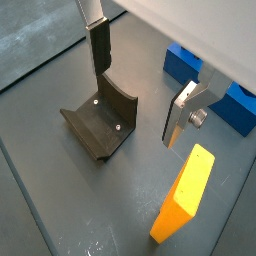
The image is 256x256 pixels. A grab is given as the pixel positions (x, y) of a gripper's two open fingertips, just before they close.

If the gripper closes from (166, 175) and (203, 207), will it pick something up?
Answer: Yes

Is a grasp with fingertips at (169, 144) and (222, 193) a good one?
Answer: Yes

